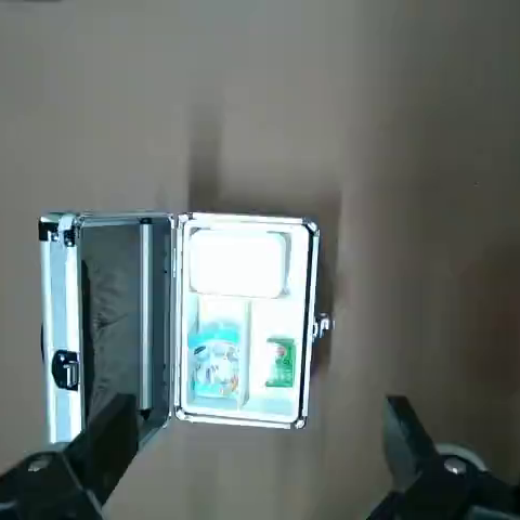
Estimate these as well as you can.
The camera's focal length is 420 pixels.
1. How much reach is still needed along the approach axis to get level with the silver box near 244,316? Measure in metres. Format: JSON
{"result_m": 0.351}
2. Estimate how far the silver box near 244,316 sits to the left or right of the gripper tips. Measure in metres. Format: JSON Use signs: + is right.
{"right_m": -0.048}
